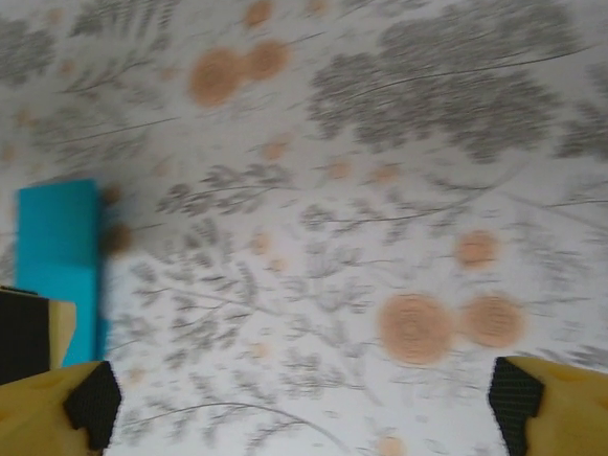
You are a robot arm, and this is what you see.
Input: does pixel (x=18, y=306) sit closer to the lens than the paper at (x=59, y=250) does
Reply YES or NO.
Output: YES
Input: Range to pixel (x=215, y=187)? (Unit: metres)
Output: ~0.284 m
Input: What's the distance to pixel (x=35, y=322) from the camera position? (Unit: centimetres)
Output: ~17.6 cm
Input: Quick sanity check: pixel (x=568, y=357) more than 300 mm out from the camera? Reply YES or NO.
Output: NO
